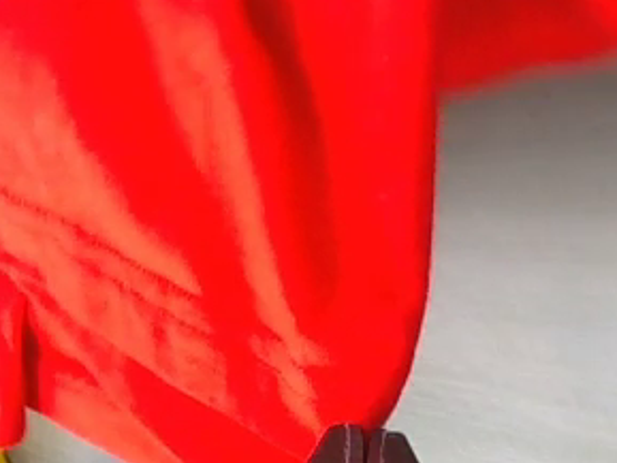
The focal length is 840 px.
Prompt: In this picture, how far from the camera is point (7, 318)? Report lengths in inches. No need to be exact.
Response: 9 in

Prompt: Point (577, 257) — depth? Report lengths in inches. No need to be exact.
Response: 9 in

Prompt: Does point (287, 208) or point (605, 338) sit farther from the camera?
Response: point (605, 338)

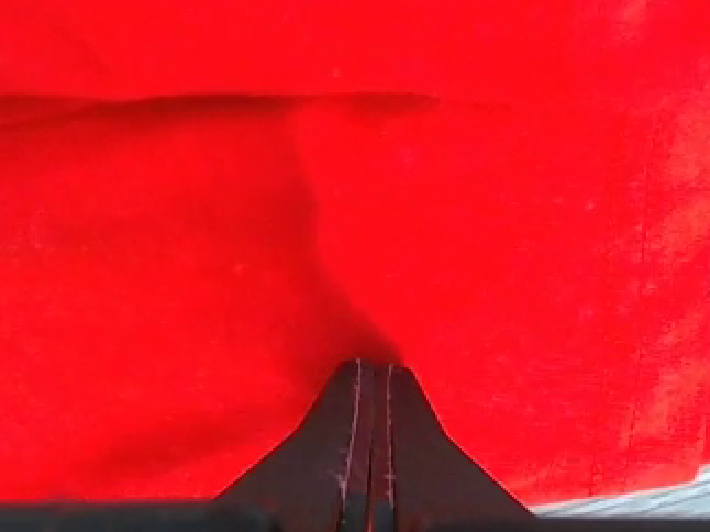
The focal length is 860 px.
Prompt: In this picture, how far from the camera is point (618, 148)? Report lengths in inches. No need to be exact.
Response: 5 in

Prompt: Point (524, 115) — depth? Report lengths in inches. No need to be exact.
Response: 5 in

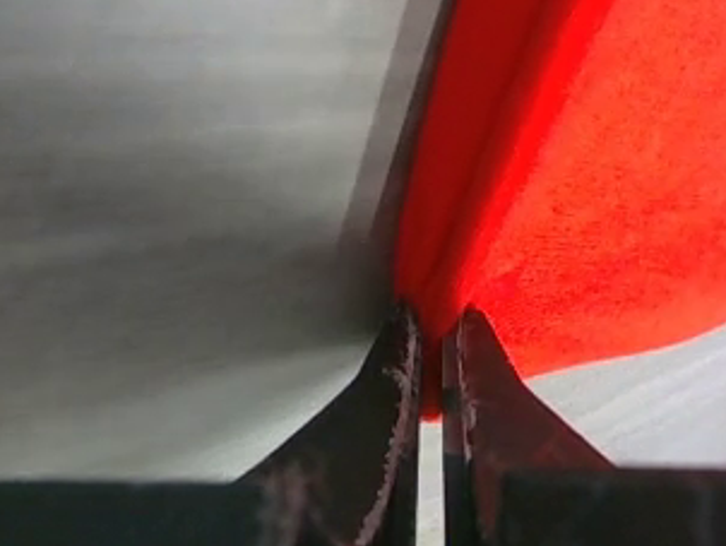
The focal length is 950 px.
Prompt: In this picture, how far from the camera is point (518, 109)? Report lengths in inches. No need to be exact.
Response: 5 in

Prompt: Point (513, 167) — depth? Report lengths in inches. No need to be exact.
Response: 5 in

